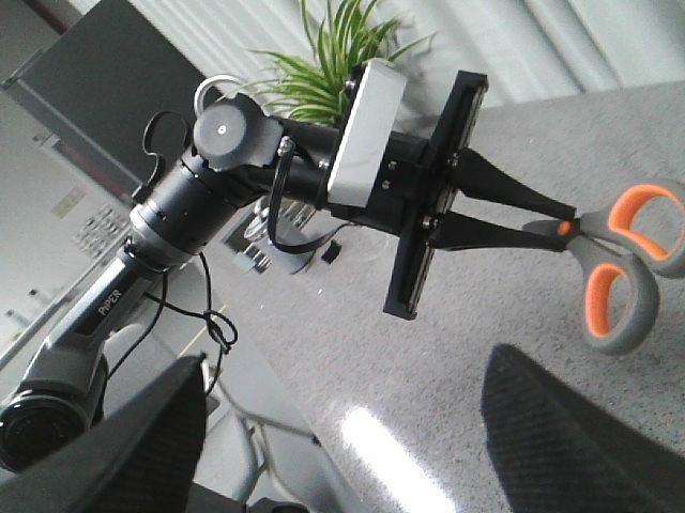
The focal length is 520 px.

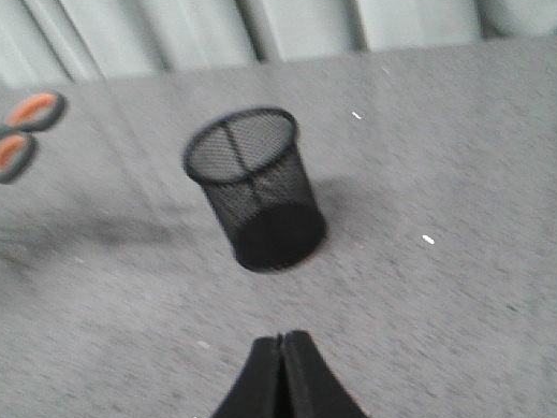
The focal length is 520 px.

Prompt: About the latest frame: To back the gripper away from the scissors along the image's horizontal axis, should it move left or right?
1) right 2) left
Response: 1

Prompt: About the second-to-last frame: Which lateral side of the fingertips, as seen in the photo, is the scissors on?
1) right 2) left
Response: 1

